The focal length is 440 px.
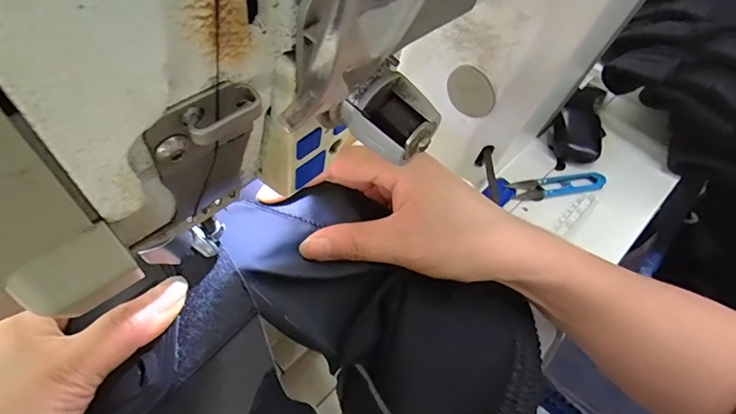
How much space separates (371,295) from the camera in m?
0.257

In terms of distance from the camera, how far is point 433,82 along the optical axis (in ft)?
1.322

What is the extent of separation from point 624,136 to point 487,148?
28.7cm

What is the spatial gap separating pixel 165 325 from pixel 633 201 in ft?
1.835

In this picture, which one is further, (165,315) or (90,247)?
(165,315)

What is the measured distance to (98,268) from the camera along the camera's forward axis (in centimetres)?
10.4

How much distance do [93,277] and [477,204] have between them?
7.28 inches

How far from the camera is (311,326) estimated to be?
252 mm

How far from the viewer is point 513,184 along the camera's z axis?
1.712ft

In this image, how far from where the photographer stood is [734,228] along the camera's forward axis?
0.590 meters

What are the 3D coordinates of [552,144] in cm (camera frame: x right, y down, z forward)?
(23.2, -7.8, 55.9)

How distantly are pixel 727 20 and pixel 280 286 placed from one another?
0.624 m

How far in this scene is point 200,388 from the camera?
0.638 ft

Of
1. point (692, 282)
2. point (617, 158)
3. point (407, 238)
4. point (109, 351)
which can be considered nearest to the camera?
point (109, 351)

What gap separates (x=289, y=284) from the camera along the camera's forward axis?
24.3cm

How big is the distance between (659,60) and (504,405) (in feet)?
1.550

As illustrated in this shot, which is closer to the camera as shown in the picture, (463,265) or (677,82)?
(463,265)

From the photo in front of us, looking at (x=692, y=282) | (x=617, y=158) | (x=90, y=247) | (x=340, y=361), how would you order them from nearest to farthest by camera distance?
1. (x=90, y=247)
2. (x=340, y=361)
3. (x=617, y=158)
4. (x=692, y=282)

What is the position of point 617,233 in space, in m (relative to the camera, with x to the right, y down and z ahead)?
(0.326, 0.034, 0.580)

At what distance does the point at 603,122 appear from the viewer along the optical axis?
1.972 feet

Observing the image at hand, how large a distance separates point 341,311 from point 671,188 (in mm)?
485

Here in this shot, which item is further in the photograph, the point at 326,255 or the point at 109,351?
the point at 326,255

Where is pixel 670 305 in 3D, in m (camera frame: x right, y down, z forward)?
(0.192, 0.062, 0.282)
